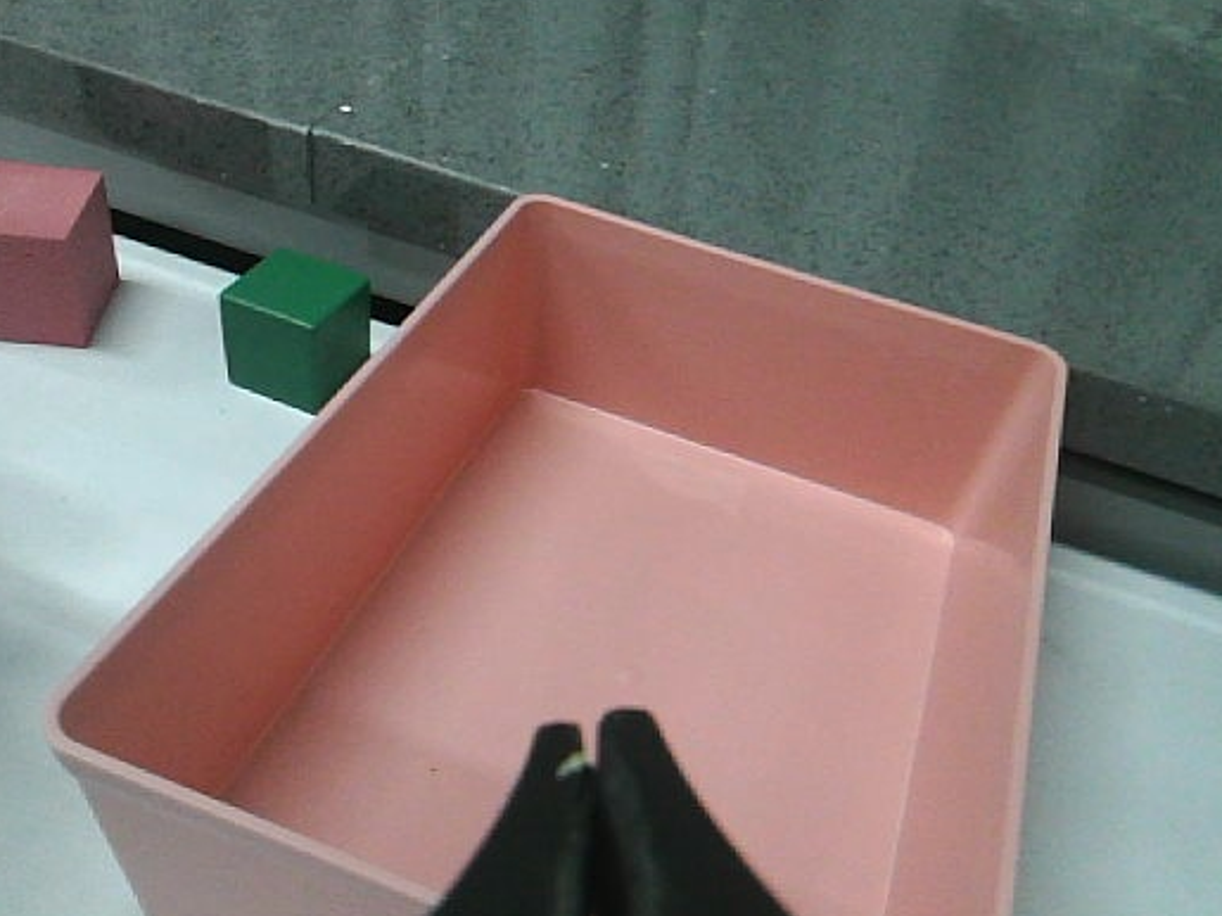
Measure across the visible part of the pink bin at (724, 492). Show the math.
True span ≈ 25.2 cm
Opposite edges: (176, 572), (1033, 659)
Span in pixels = √((1033 − 176)² + (659 − 572)²) = 861 px
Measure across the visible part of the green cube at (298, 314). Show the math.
True span ≈ 6.6 cm
Opposite edges: (271, 396), (317, 259)
Span in pixels = √((317 − 271)² + (396 − 259)²) = 145 px
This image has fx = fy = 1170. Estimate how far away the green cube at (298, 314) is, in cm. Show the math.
Distance from the camera = focal length × true span / span in pixels = 1170 × 6.6 / 145 = 53.3 cm
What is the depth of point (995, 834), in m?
0.31
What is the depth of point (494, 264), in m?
0.48
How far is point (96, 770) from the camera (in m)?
0.28
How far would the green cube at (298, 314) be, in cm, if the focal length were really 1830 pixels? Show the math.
Distance from the camera = focal length × true span / span in pixels = 1830 × 6.6 / 145 = 83.3 cm
